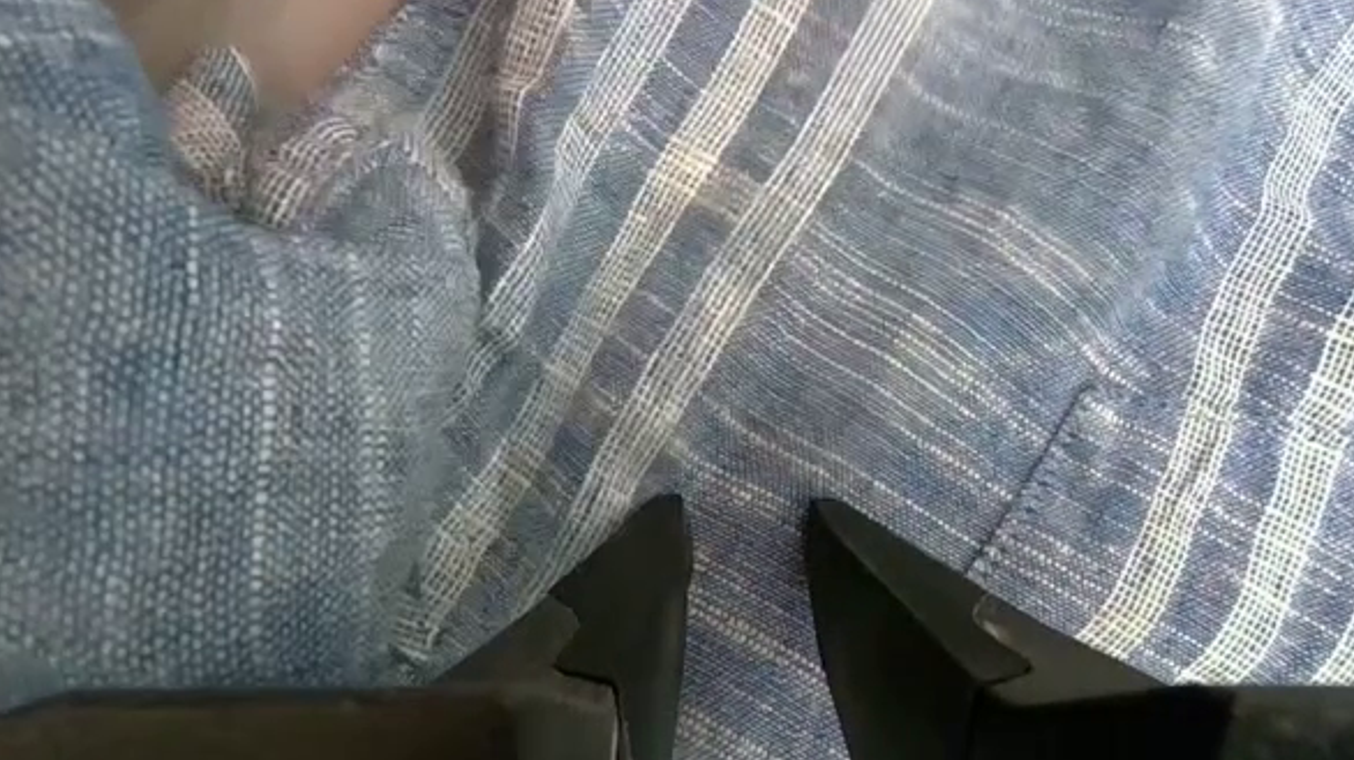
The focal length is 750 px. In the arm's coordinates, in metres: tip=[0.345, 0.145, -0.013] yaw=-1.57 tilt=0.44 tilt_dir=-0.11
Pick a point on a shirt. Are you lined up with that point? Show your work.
Shirt: pixel (735, 423)
Where the gripper would land: (741, 538)
Error right in the picture ≈ -0.002 m
Error up in the picture ≈ 0.017 m
Picture right, in the arm's axes = (cos(yaw), sin(yaw)) = (cos(-1.57), sin(-1.57)) = (0.001, -1.000)
Picture up, in the arm's axes = (-sin(yaw), cos(yaw)) = (1.000, 0.001)
Move = error right * picture right + error up * picture up = -0.002 * (0.001, -1.000) + 0.017 * (1.000, 0.001) = (0.017, 0.002) m
Goal = tip + move = (0.345, 0.145) + (0.017, 0.002) = (0.362, 0.147) m
Distance to move = sqrt(0.017^2 + 0.002^2) = 0.017 m
Lined up (within 0.02 m)? 0.017 < 0.02, so yes
